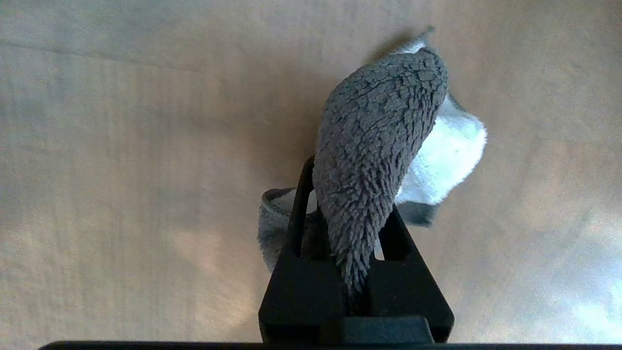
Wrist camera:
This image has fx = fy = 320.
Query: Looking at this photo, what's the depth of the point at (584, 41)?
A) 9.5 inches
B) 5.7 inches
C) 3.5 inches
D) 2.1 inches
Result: A
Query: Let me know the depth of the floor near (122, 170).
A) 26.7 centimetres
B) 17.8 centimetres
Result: B
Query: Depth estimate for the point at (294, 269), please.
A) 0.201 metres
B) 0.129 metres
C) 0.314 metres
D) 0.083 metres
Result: D
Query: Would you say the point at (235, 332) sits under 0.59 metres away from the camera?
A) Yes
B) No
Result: A
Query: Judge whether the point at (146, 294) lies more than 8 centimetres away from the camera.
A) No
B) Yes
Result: B
